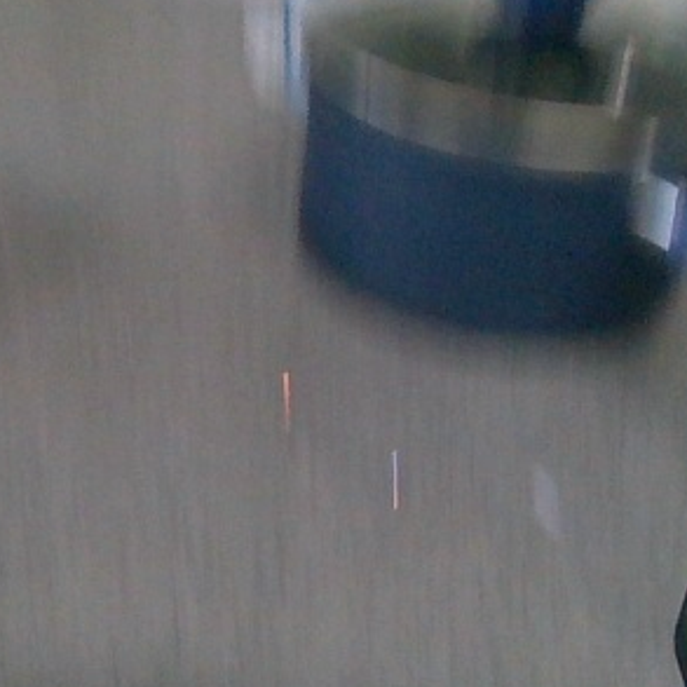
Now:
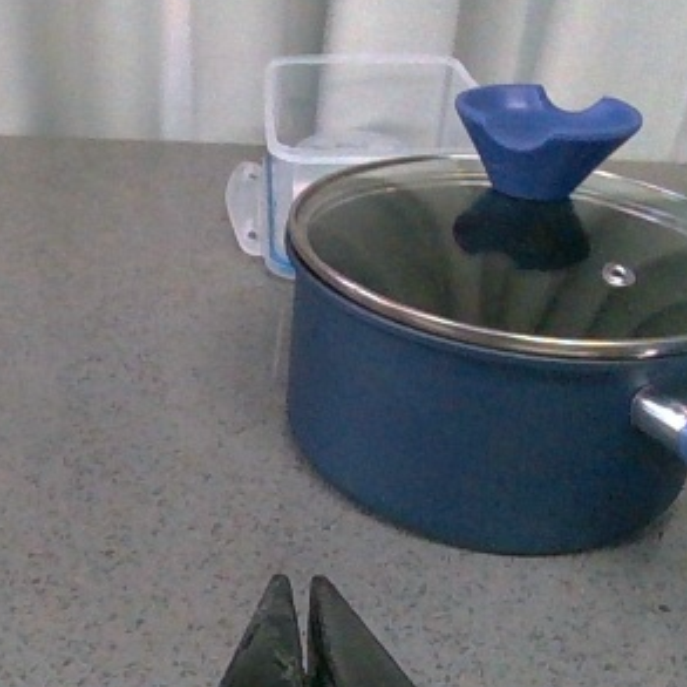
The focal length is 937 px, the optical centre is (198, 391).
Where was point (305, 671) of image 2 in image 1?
on the gripper
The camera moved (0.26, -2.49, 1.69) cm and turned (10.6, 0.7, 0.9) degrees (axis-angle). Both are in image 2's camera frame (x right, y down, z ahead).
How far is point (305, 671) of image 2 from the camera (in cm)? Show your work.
In image 1: it moves with the camera, so can't triangulate
Depth ~ 8.3 cm
